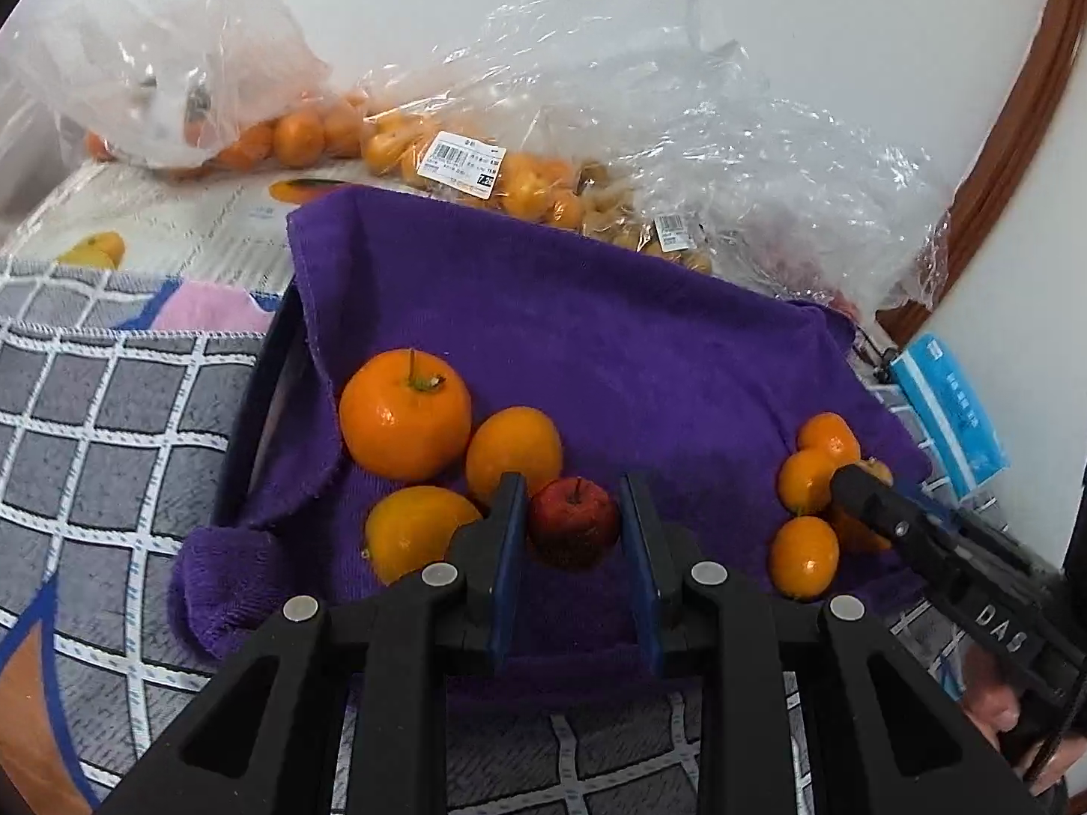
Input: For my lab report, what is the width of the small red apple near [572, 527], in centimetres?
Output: Close to 2.2 centimetres.
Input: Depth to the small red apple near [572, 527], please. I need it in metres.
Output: About 0.102 metres.
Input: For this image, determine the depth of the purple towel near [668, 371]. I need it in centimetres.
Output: I'd estimate 24.7 centimetres.
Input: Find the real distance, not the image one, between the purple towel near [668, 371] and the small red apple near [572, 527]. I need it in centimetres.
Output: The distance is about 15.8 centimetres.
